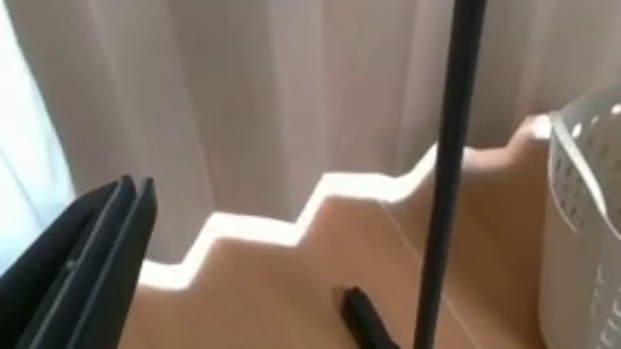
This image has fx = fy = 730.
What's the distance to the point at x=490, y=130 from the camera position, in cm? 123.7 cm or so.
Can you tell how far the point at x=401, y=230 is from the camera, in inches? Looks like 46.6 in.
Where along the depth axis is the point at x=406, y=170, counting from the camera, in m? 1.206 m.
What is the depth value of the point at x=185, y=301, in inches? That's 43.4 in.
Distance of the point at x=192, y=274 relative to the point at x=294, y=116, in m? Straight line: 0.294 m.
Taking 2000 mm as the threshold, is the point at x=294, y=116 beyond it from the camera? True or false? false
